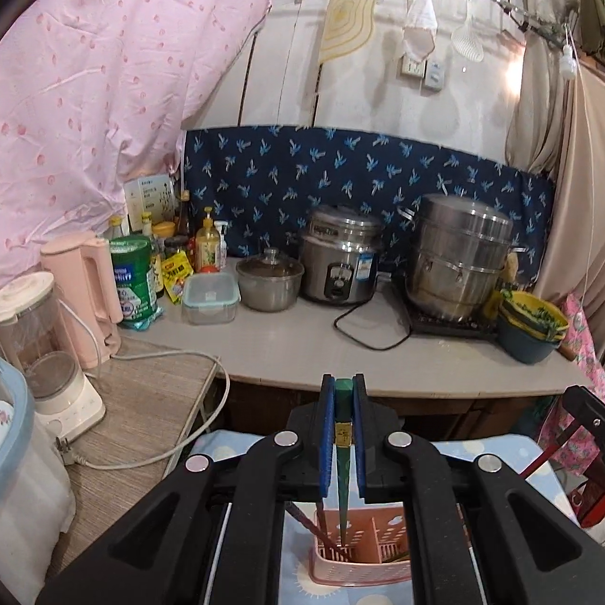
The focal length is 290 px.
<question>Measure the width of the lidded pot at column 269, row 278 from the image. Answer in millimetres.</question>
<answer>173 millimetres</answer>
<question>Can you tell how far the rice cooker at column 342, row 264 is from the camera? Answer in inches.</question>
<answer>30.3 inches</answer>
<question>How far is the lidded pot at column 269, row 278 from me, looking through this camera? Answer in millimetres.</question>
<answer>719 millimetres</answer>
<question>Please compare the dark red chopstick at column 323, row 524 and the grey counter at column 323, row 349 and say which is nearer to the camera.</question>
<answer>The dark red chopstick</answer>
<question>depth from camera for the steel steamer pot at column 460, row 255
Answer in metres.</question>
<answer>0.679 metres</answer>
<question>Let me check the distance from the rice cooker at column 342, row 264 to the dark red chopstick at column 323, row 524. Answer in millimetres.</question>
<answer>635 millimetres</answer>
